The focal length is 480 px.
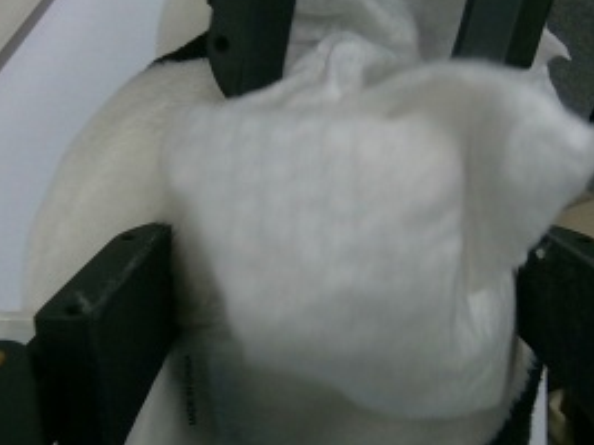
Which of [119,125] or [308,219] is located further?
[119,125]

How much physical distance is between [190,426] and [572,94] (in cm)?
126.1

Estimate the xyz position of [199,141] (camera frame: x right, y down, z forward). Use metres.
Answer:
(-0.018, -0.015, 0.087)

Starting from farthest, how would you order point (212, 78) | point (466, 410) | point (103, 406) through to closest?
point (212, 78) → point (466, 410) → point (103, 406)

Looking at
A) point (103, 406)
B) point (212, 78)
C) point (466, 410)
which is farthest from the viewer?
point (212, 78)

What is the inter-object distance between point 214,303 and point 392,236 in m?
0.035

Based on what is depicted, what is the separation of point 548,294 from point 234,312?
2.18 inches

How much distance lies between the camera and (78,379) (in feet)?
0.218

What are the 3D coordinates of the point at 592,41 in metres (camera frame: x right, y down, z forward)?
(0.740, -0.454, 1.182)

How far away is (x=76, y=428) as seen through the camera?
0.068 meters

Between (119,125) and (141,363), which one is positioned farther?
(119,125)

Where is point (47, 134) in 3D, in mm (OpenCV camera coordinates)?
(-130, -46, 253)

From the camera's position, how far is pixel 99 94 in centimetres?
26.5

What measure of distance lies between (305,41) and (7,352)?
97mm

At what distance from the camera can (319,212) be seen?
7.8 cm

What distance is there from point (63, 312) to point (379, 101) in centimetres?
6.0

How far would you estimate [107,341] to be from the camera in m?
0.069

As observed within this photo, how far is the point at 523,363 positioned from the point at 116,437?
0.250ft

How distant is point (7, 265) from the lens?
0.221 m

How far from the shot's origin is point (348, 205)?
7.7 cm

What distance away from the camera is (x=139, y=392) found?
7.9 cm

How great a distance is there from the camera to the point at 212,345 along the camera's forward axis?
92 mm
